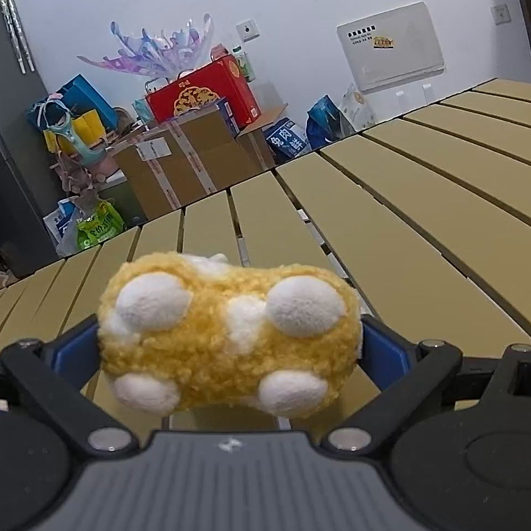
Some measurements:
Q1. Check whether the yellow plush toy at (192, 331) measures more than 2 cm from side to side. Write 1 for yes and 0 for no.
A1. 1

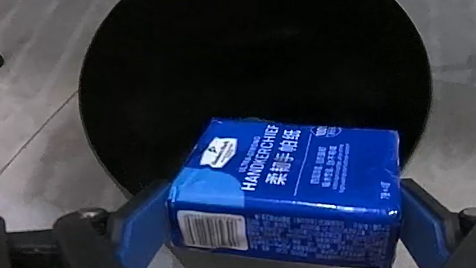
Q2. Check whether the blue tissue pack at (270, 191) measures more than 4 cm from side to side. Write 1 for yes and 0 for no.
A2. 1

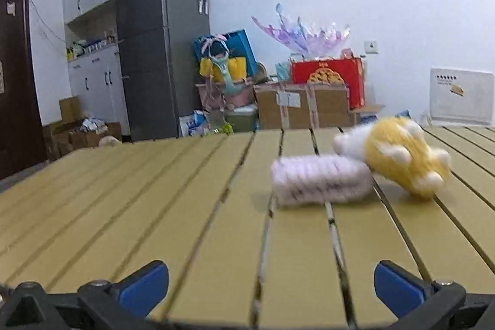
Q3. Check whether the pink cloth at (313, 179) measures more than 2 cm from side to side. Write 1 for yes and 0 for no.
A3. 1

